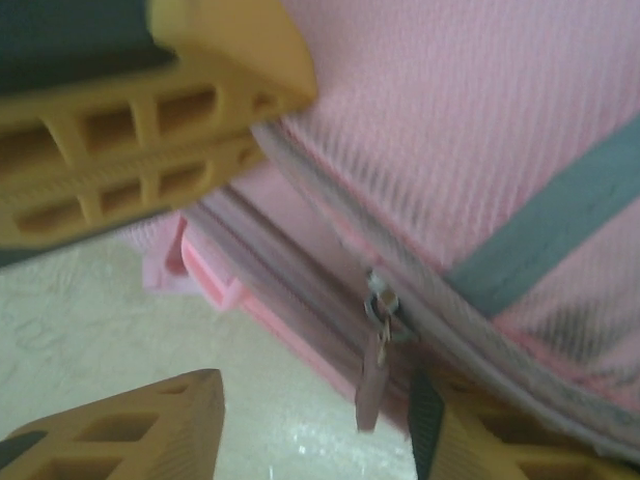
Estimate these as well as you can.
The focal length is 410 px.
| 3D distance between the spot at 116,259 and the spot at 156,331 (centimetres) | 5 |
| 3D distance between the spot at 476,299 and the spot at 130,406 (centimetres) | 6 |
| 3D distance between the spot at 261,395 and the spot at 552,390 (centimetres) | 15 |
| camera depth of the spot at 476,299 (centimetres) | 7 |
| deeper object, the spot at 552,390 vs the spot at 103,284 | spot at 103,284 |
| proximity winner the spot at 261,395 vs the spot at 156,331 | spot at 261,395 |
| the spot at 116,259 camera distance (centimetres) | 24 |
